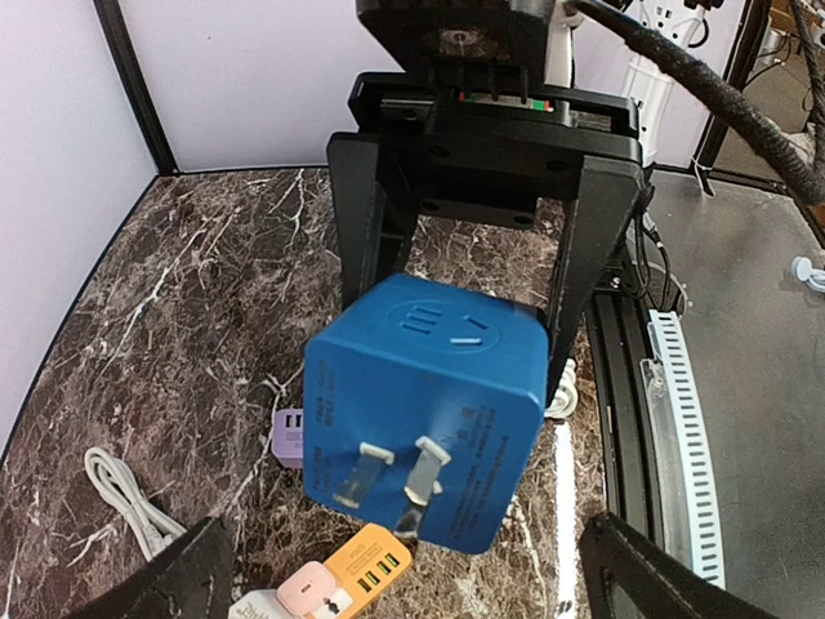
<question>Find the true width of the blue plug cube at (426, 406). Give it in cm. Just the number.</question>
<answer>5.9</answer>
<question>Which is farther from the spot the photo was taken from, the blue plug cube at (426, 406) or the orange power strip at (368, 561)?</question>
<answer>orange power strip</answer>
